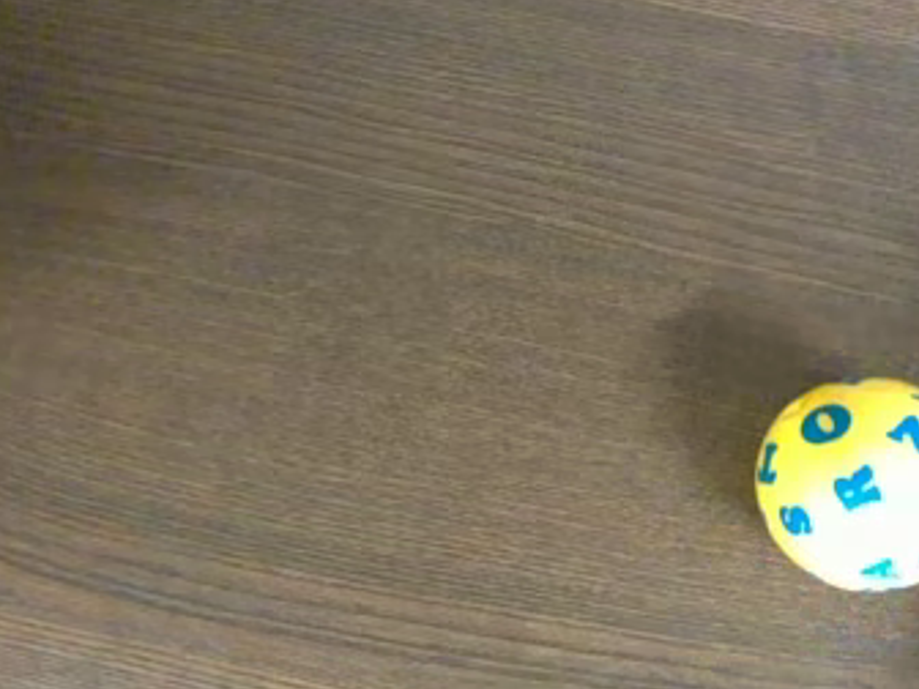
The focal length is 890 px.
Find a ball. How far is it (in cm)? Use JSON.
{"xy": [871, 477], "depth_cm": 24.9}
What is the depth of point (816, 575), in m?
0.276
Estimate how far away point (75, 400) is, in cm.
32.5
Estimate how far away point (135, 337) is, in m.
0.329
